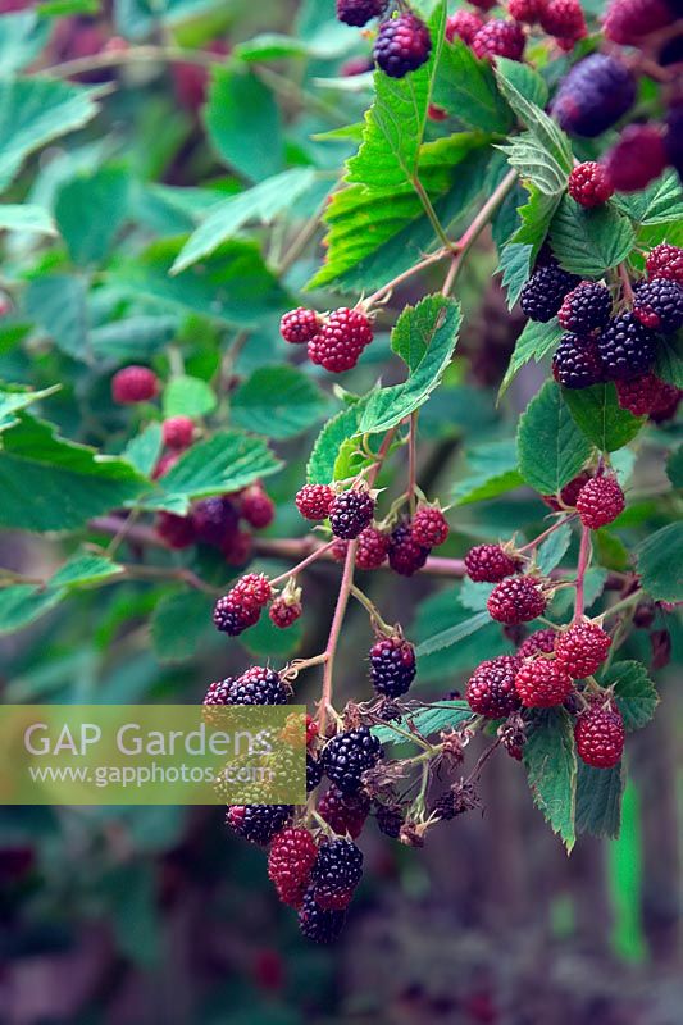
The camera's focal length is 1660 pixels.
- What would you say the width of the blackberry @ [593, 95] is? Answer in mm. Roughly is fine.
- 19 millimetres
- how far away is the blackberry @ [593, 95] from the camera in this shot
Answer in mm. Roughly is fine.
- 458 millimetres
